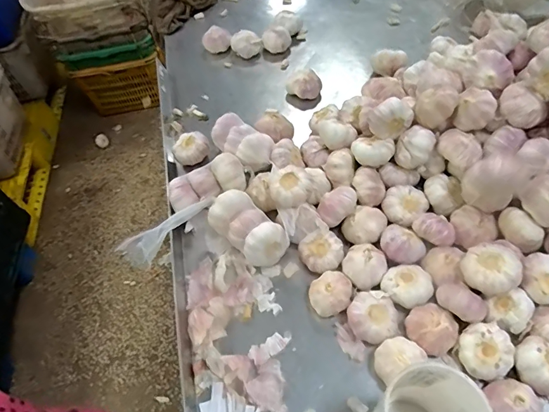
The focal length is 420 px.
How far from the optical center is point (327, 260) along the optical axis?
54.5 centimetres

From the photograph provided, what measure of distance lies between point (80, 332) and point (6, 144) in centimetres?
80.3

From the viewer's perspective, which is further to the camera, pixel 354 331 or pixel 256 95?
pixel 256 95

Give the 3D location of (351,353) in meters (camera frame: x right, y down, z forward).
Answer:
(0.092, 0.176, 0.499)

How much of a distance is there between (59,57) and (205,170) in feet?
4.936

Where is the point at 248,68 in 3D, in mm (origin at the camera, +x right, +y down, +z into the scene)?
(-52, -278, 845)

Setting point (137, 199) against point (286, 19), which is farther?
point (137, 199)

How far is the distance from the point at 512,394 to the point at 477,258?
0.146 m

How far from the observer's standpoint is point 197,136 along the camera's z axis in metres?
0.691

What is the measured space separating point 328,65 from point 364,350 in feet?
1.800

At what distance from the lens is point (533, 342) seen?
45.7 cm

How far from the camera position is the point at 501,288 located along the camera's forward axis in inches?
18.47

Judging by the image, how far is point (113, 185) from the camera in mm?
1841

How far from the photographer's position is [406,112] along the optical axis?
57.1 centimetres

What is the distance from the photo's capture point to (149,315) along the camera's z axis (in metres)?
1.483

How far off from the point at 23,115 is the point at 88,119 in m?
0.337

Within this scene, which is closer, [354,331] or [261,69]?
[354,331]

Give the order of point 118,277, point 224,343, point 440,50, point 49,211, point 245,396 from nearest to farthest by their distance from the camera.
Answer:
point 245,396 < point 224,343 < point 440,50 < point 118,277 < point 49,211

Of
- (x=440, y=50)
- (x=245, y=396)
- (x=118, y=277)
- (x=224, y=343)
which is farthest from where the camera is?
(x=118, y=277)

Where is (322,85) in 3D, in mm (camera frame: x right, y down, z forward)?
(92, -227, 790)

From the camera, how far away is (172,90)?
832 millimetres

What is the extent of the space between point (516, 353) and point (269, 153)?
0.404 metres

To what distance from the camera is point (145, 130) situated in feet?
6.491
